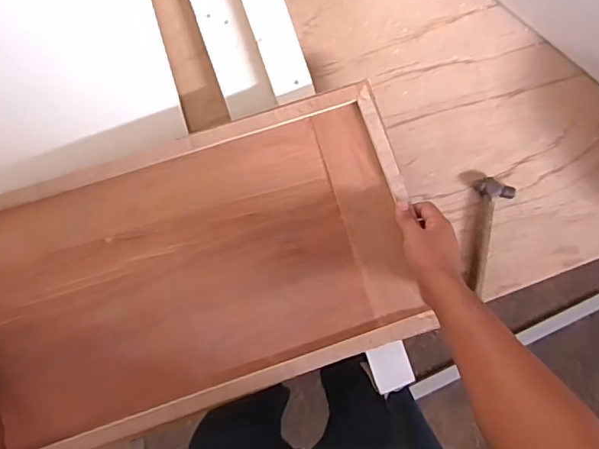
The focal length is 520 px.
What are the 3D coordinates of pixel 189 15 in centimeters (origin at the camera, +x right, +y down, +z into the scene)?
(-14.7, -28.2, 70.7)

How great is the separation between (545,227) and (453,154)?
178 mm

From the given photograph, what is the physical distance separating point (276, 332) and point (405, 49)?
0.437 metres

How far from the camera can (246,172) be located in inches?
26.56

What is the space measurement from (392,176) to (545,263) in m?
0.284

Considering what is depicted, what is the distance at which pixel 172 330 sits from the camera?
658 millimetres

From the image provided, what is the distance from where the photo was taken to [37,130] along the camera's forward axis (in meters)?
0.705

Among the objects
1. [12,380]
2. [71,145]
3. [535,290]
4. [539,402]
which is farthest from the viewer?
[535,290]

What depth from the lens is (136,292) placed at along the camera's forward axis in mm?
661

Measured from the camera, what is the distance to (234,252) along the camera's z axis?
677 mm

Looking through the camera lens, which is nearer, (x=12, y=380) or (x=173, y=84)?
(x=12, y=380)

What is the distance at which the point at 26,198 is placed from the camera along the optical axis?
670mm

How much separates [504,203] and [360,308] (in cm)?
26.3

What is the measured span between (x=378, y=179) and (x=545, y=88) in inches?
11.65

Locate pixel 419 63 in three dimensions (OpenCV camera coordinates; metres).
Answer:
(0.175, -0.232, 0.738)

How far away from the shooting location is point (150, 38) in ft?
2.331

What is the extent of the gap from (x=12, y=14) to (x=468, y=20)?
2.029 feet

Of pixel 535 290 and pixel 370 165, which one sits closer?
pixel 370 165

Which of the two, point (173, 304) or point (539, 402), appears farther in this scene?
point (173, 304)

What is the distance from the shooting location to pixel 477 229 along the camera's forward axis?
2.399 feet

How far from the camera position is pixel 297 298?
679 mm

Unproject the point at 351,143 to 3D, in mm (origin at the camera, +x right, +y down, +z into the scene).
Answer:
(70, -108, 687)

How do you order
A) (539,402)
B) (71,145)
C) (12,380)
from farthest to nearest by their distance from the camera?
(71,145) → (12,380) → (539,402)
